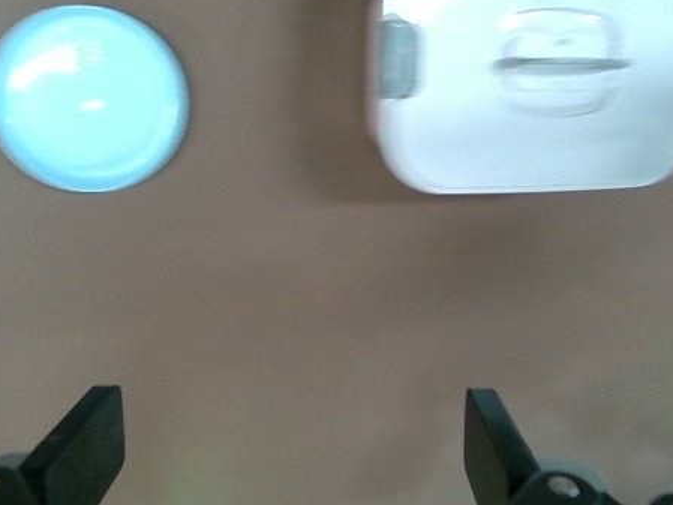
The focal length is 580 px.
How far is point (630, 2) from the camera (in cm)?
53.6
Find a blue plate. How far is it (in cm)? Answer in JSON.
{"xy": [83, 89], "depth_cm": 58.9}
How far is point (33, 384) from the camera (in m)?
0.640
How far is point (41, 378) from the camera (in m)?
0.641
